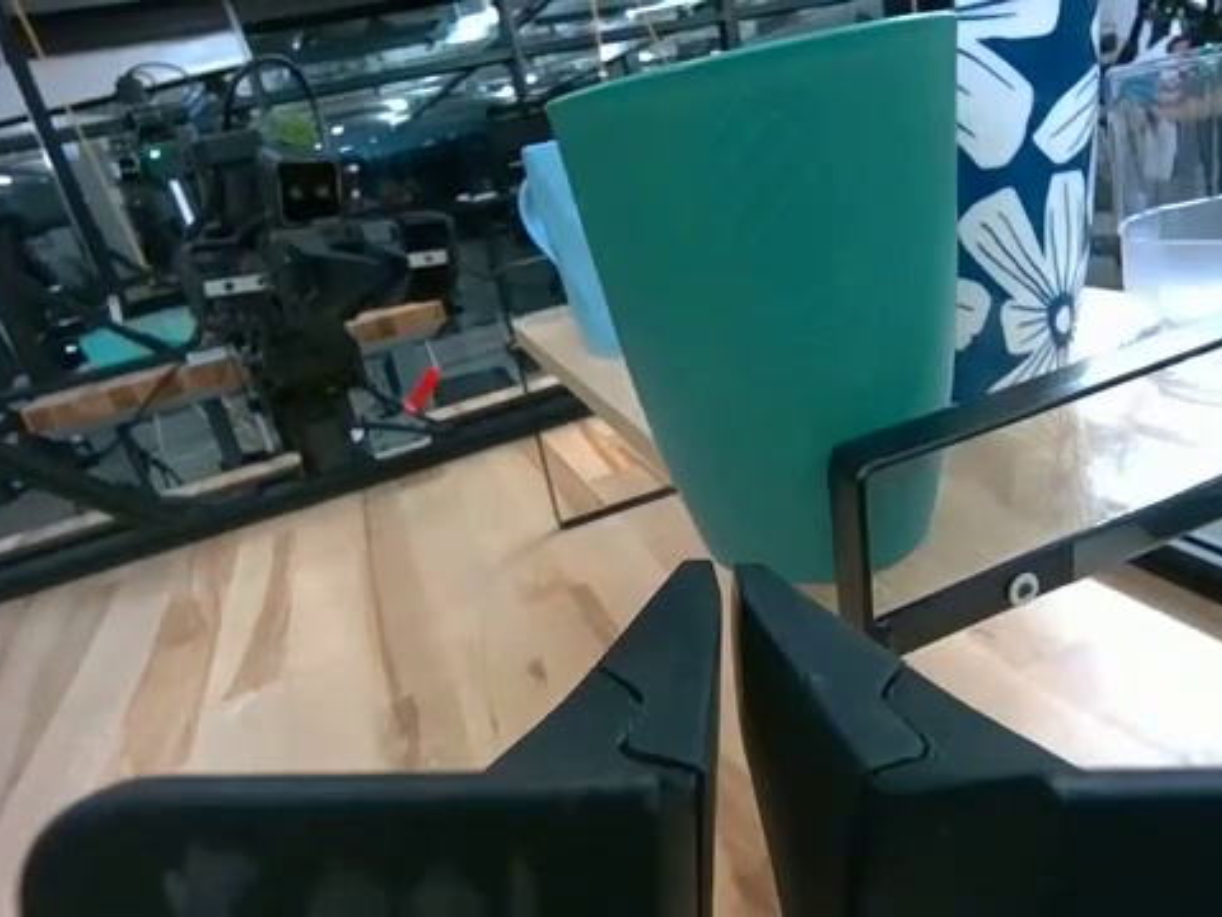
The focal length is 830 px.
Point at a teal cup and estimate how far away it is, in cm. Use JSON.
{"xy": [762, 156], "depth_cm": 13.3}
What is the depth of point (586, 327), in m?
0.388
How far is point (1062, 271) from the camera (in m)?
0.231
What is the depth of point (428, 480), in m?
0.703
